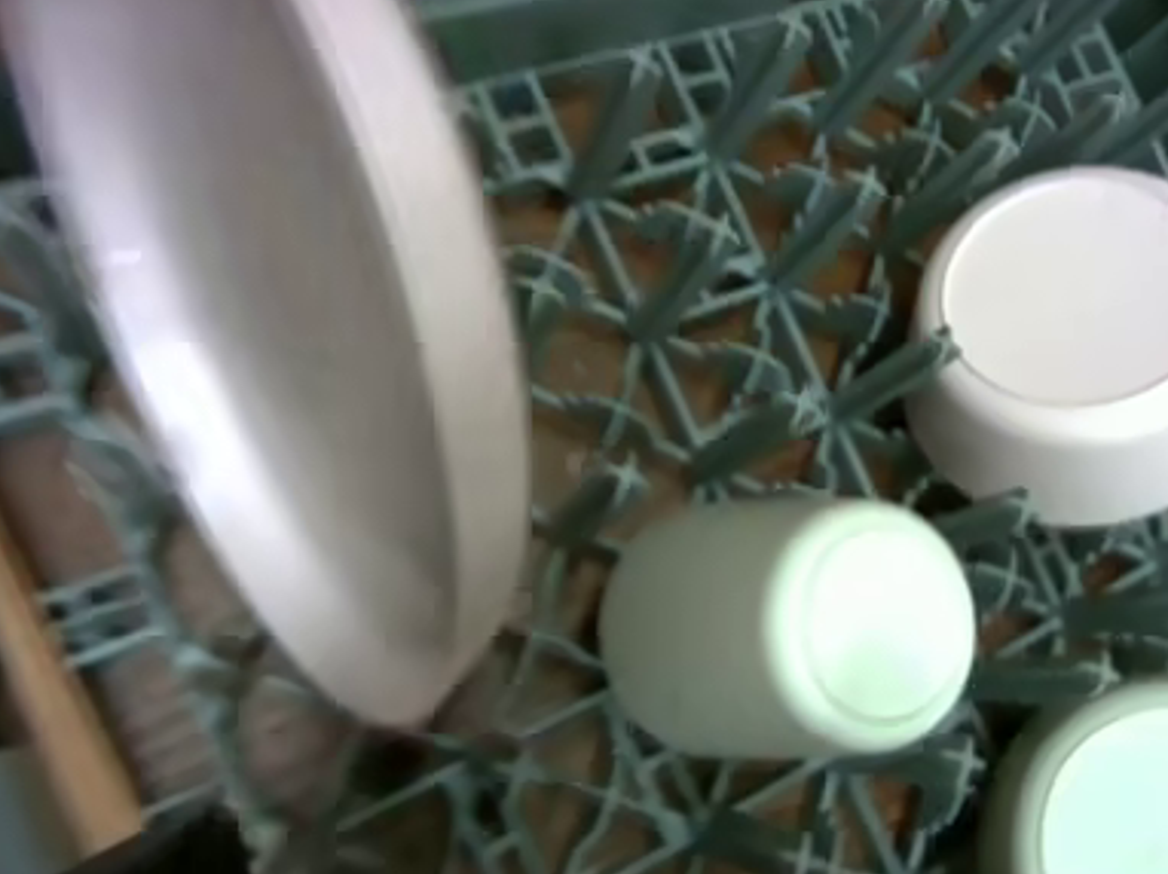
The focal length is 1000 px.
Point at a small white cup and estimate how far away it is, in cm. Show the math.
Position in the image: (784, 612)
Edge pixels: (787, 499), (787, 756)
Size in pixels = 756 − 499 = 257 px
Real size ≈ 6.0 cm
Distance = focal length × real size / size in pixels = 1000 × 6.0 / 257 = 23.3 cm
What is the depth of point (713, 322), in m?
0.35
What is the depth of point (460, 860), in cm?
28.8
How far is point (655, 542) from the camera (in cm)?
26.1
